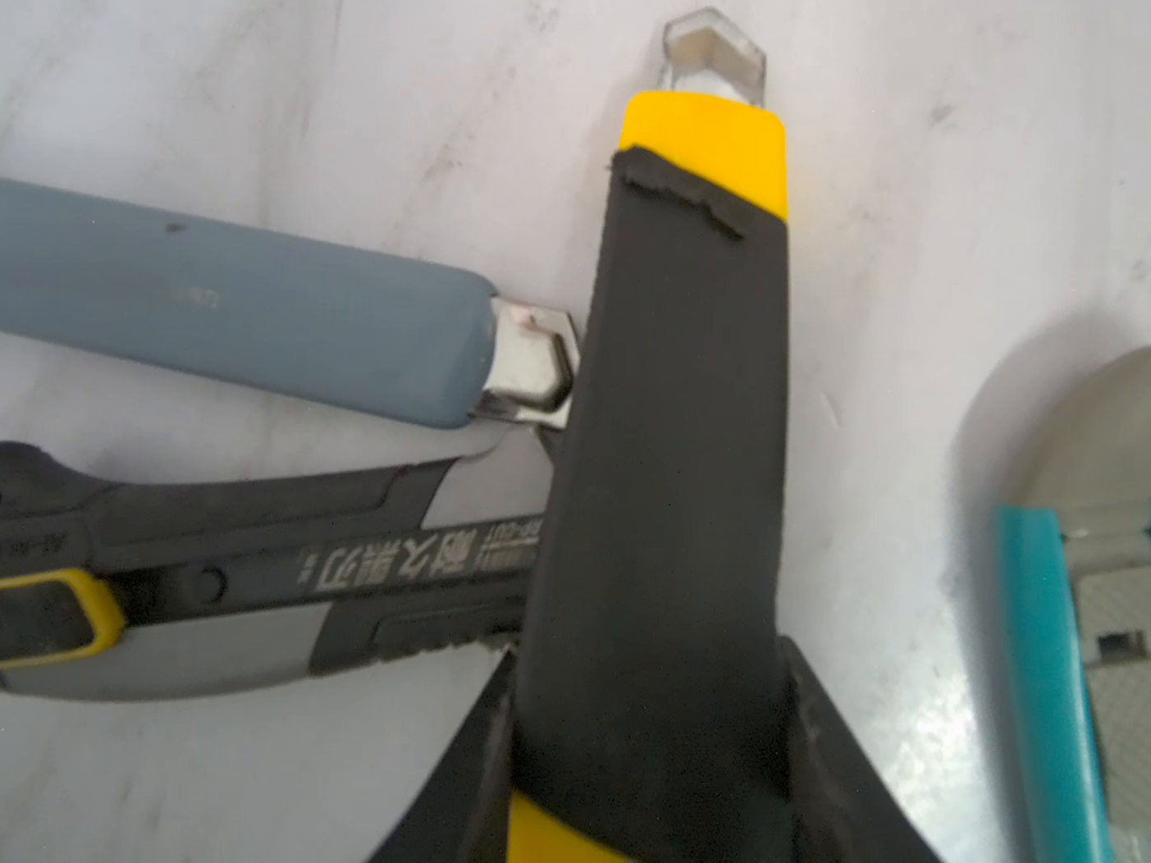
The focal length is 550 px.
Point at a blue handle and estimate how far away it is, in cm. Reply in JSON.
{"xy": [332, 324], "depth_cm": 9.8}
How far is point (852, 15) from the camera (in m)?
0.102
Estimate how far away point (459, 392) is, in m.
0.097
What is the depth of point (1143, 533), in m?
0.082
